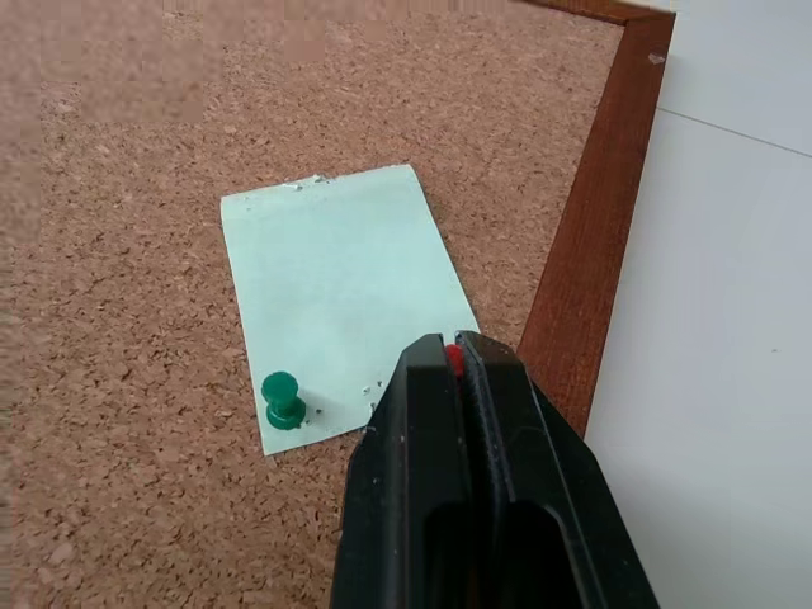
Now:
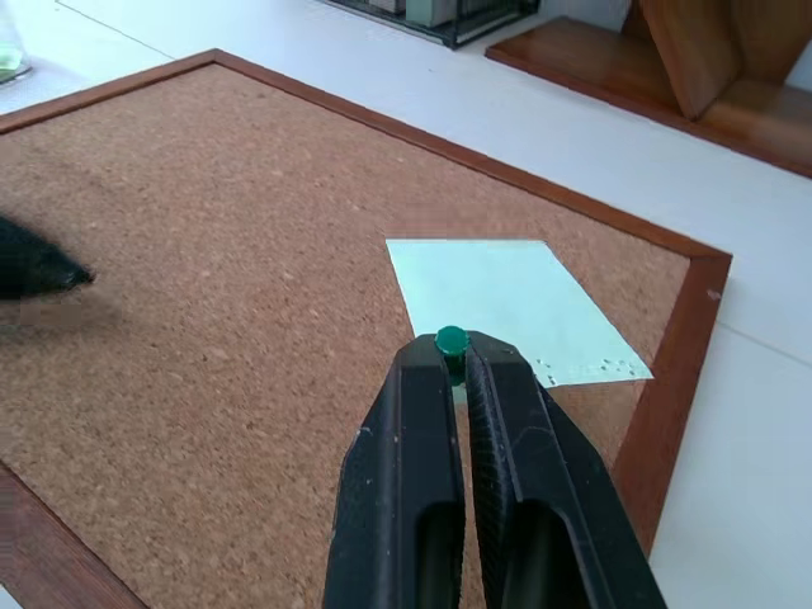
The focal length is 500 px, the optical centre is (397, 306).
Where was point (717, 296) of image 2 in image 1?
[660, 60]
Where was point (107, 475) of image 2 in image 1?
out of view
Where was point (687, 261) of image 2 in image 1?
[620, 29]
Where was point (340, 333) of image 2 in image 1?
[143, 171]
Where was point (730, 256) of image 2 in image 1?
[673, 16]
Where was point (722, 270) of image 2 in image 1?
[664, 32]
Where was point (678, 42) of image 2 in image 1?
out of view
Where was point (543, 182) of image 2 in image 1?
out of view
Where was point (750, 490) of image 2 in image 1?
[720, 283]
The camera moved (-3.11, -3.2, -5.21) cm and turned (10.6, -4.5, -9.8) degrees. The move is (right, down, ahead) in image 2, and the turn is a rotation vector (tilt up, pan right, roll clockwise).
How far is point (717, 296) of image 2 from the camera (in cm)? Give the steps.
In image 1: (660, 60)
Lens distortion: small
Without the rotation = (660, 60) rotated by (-10.6, 4.5, 9.8) degrees = (724, 207)
Disparity in y = 207 − 296 = -89 px
Pixels from centre = 207 − 306 = -99 px
Depth = (focal length × move down − pixels from centre × move ahead) ÷ disparity = (500 × (-3.2) − (-99) × (-5.21)) ÷ (-89) = (-1600 − 515.79) ÷ (-89) = -2115.79 ÷ (-89) = 23.8 cm
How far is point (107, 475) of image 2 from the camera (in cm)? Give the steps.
In image 1: out of view, so can't triangulate
Depth ≈ 15.1 cm
